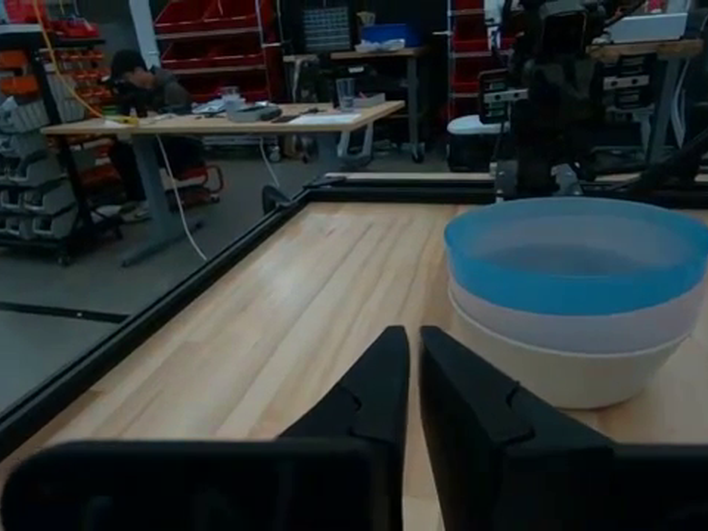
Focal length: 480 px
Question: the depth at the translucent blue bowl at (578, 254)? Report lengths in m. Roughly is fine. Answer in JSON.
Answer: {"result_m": 0.39}

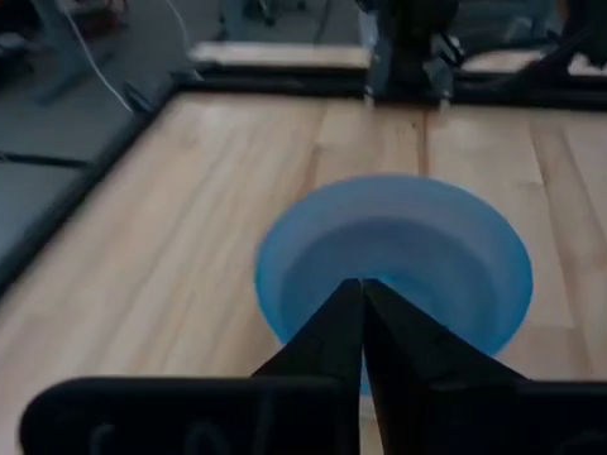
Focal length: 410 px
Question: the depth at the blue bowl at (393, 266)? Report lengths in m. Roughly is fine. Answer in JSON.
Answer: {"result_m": 0.33}

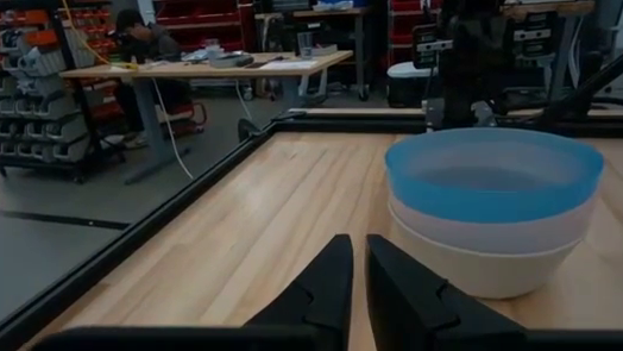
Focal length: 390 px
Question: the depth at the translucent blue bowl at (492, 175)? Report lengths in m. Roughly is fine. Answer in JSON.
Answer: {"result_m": 0.39}

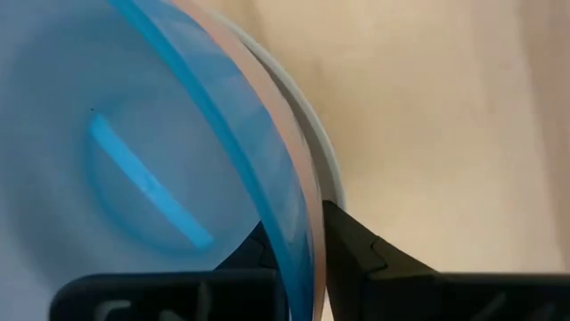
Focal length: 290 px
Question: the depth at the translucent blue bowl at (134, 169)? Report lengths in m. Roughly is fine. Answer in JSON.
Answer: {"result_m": 0.14}

